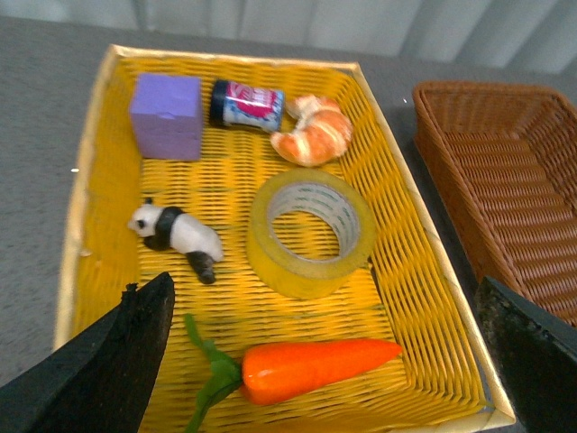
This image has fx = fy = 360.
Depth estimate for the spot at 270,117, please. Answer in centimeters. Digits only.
38.7
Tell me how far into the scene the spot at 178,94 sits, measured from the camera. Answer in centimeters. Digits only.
33.6
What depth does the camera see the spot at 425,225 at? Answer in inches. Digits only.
12.4
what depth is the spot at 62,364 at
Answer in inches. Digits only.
2.6
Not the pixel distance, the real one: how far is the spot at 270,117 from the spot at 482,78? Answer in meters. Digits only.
0.455
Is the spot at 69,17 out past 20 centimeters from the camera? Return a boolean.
True
